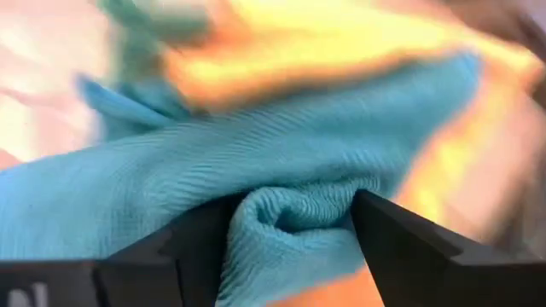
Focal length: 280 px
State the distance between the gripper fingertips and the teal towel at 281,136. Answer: 2.6 centimeters
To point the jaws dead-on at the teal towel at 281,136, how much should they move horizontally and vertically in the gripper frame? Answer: left 0.7 centimeters / up 2.4 centimeters
